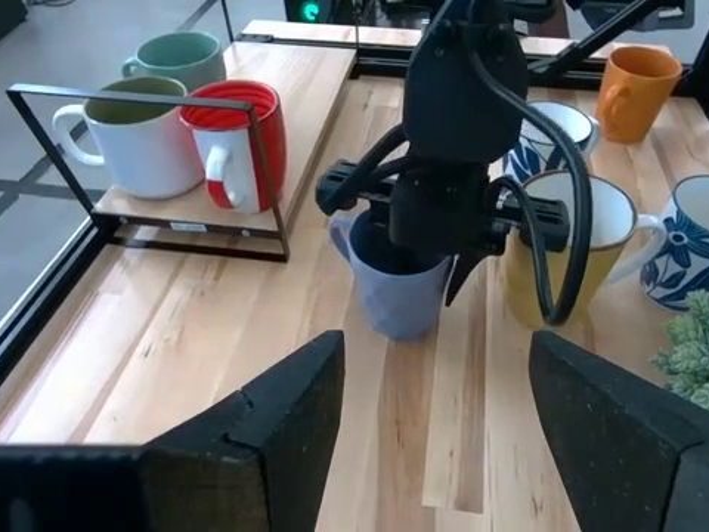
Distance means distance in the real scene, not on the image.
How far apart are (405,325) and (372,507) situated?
0.476 ft

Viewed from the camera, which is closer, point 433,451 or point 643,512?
point 643,512

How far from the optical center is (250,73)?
700mm

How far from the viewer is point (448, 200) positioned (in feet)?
0.903

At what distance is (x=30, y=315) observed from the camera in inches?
18.10

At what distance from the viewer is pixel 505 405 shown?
0.381m

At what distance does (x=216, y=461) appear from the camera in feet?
0.153

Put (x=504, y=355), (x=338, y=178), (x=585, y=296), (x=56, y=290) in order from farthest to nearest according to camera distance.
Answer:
1. (x=56, y=290)
2. (x=504, y=355)
3. (x=585, y=296)
4. (x=338, y=178)

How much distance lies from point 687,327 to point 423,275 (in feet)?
0.617

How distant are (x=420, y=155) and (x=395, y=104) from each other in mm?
488

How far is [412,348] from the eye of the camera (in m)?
0.425

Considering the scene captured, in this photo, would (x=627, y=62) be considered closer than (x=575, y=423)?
No

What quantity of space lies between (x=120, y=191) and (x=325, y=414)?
499 millimetres

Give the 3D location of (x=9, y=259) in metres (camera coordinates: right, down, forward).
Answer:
(-1.177, -0.022, 1.748)

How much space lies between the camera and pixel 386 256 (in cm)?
40.4

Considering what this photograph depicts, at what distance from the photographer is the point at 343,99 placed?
2.379 feet

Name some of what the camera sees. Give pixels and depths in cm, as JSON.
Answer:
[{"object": "blue-grey mug", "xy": [398, 290], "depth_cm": 37.1}, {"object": "yellow mug", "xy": [604, 266], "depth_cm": 35.4}]

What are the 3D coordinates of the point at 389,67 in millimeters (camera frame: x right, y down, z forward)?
(57, -315, 756)
